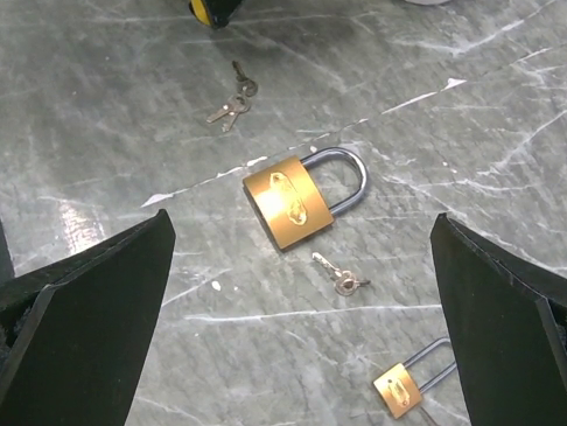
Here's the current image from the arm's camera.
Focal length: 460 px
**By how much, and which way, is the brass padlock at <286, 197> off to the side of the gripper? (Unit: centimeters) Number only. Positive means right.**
-2.0

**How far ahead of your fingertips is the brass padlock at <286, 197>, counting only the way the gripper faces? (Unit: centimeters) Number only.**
14.1

